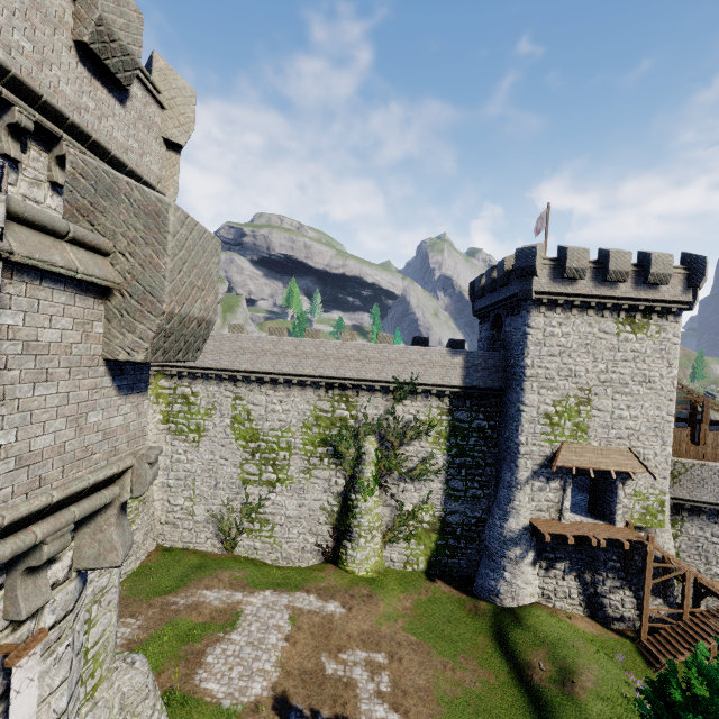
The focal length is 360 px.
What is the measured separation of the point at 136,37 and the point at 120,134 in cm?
212

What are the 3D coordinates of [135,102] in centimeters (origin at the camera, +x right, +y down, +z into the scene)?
(-575, -658, 922)

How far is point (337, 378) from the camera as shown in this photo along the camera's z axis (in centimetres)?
2564

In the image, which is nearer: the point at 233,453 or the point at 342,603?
the point at 342,603

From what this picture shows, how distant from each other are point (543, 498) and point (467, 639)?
941 cm

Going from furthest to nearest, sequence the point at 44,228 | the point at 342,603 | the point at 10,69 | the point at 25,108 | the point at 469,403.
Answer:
the point at 469,403
the point at 342,603
the point at 25,108
the point at 10,69
the point at 44,228

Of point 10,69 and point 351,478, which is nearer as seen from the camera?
point 10,69

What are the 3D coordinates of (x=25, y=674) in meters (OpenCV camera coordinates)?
(-3.23, 3.04, 3.47)

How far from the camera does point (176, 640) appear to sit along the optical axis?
1795 cm

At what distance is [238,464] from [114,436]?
2382 centimetres

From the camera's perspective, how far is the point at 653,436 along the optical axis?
22.8 meters

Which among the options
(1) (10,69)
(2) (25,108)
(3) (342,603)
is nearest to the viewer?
(1) (10,69)

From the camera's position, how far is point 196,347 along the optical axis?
5035mm

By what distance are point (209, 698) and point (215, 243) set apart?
19.6m

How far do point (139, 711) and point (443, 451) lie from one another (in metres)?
20.2

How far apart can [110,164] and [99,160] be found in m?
0.41

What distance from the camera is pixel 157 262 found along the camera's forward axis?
3.92 m

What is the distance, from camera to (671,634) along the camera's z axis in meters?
20.6

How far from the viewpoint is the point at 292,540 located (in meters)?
26.3

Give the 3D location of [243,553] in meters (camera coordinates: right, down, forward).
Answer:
(-8.52, 14.19, 26.33)

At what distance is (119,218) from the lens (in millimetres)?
3924

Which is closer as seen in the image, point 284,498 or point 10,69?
point 10,69

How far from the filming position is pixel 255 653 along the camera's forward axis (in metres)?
17.8
